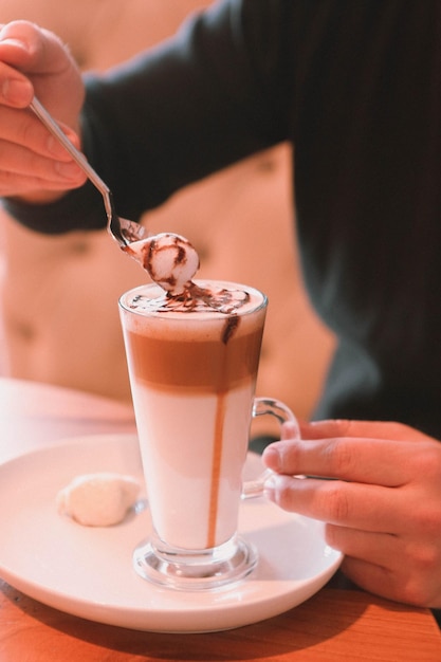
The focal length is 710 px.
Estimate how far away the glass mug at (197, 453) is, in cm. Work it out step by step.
Edges: (201, 279), (220, 585)
Real size ~ 20.4 cm
Size in the image = sqrt((220 - 201)**2 + (585 - 279)**2) = 307 px
Depth = focal length * real size / size in the image = 710 * 20.4 / 307 = 47.2 cm
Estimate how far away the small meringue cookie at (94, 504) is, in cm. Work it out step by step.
Edges: (57, 498), (141, 498)
Real size ~ 6.4 cm
Size in the image = 141 - 57 = 84 px
Depth = focal length * real size / size in the image = 710 * 6.4 / 84 = 54.1 cm
